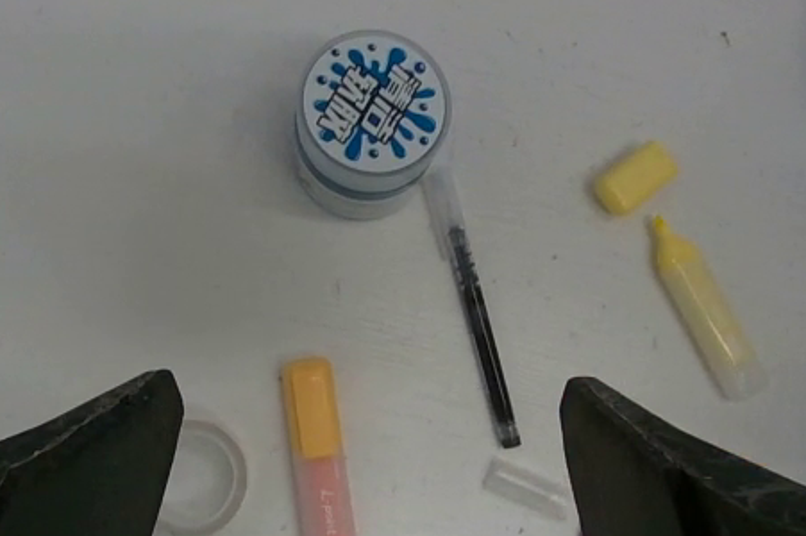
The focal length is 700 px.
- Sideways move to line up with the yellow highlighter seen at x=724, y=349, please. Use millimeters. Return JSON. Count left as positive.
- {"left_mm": -174}
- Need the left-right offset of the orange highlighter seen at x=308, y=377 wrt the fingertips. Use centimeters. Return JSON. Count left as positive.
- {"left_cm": 3.4}
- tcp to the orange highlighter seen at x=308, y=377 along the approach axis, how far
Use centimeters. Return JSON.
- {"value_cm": 9.9}
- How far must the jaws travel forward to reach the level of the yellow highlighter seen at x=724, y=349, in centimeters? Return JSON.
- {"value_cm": 13.0}
